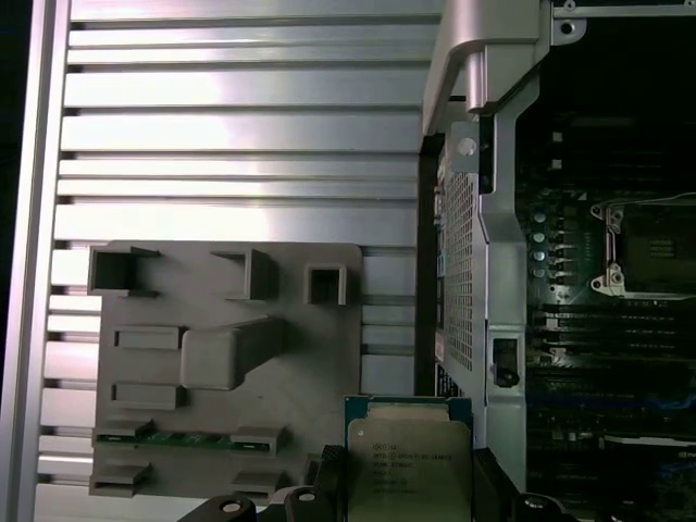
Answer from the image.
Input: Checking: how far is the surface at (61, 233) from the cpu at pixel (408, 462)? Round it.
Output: Approximately 0.36 m.
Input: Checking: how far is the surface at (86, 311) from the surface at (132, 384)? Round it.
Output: Approximately 0.08 m.
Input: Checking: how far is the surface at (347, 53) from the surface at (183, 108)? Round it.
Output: Approximately 0.15 m.
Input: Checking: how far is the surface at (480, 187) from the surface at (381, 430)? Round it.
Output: Approximately 0.11 m.
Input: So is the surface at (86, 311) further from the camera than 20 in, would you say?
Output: nope
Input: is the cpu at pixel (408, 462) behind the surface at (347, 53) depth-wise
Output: nope
